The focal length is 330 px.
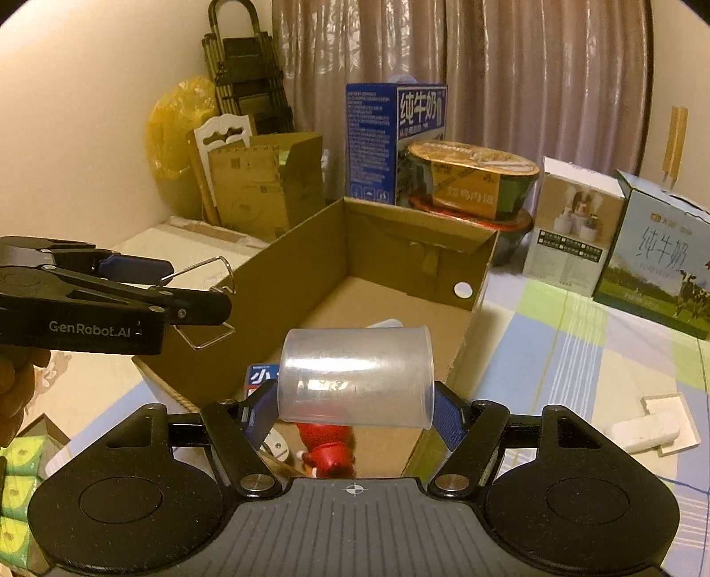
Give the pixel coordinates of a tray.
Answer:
(685, 419)

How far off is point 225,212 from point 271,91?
0.89 meters

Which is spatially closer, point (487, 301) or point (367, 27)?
point (487, 301)

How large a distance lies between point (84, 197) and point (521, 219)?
156.5 centimetres

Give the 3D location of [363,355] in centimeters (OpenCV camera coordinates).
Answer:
(0.4, 1.9, 13.2)

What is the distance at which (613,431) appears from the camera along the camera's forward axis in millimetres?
259

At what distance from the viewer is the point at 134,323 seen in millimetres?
104

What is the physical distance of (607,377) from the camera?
1.073 ft

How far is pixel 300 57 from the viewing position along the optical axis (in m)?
1.44

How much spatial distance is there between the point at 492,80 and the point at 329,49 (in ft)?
2.77

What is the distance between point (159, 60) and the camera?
101.5 cm

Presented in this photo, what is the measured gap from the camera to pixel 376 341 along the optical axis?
13.7 cm

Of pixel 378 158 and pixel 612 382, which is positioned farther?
pixel 378 158

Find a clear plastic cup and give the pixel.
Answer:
(355, 373)

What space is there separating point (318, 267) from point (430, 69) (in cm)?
129.4

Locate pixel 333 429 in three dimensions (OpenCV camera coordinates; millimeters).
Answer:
(-17, 105, 272)

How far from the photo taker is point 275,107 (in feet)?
5.33

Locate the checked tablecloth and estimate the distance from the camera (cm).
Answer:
(577, 355), 36.2 cm

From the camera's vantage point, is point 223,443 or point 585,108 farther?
point 585,108

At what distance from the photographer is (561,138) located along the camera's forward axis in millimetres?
1026
